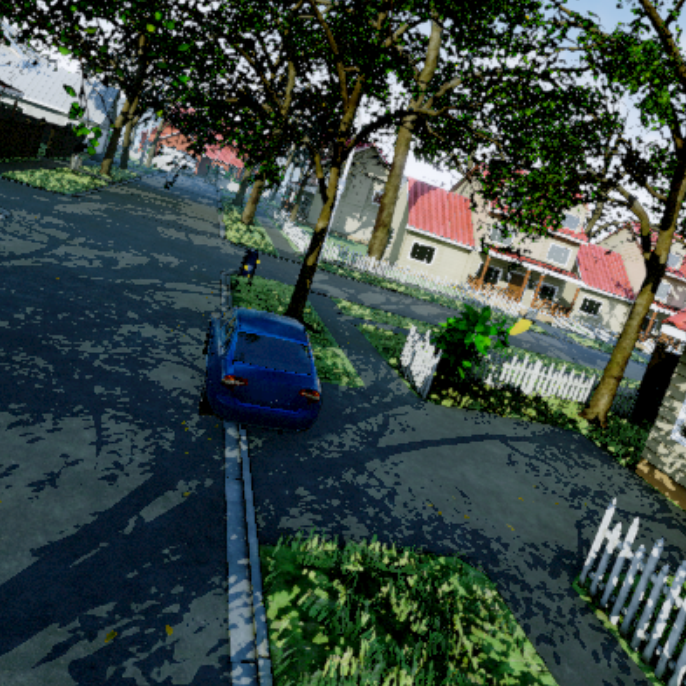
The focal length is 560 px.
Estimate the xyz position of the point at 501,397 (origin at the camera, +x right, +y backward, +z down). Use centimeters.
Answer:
(416, -1448, 134)

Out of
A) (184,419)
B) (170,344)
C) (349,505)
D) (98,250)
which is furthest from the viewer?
(98,250)

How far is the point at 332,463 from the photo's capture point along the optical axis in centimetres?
866

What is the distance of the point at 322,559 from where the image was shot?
249 inches

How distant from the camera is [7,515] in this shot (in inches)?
229

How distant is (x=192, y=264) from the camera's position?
19.8 metres

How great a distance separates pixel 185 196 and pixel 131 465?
41024 mm

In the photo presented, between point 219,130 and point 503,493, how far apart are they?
986 centimetres

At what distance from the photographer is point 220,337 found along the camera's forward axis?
31.8ft

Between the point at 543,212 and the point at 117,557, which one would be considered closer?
the point at 117,557

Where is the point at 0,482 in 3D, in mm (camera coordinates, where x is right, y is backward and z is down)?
(-3451, -6219, 1364)

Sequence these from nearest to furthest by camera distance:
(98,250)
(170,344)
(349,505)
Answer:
1. (349,505)
2. (170,344)
3. (98,250)

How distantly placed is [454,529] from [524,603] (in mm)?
1325

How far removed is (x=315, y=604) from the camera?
5.76 m

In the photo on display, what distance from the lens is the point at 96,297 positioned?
12923 mm

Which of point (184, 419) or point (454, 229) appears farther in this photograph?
point (454, 229)

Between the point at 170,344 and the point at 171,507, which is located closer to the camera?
the point at 171,507

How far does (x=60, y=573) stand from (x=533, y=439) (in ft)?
31.2

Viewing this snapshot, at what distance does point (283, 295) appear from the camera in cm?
1902

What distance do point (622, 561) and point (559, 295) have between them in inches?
1459

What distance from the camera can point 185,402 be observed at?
30.5ft

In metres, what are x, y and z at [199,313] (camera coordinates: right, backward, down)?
(-3.53, -14.32, -0.83)

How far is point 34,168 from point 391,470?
29805 mm
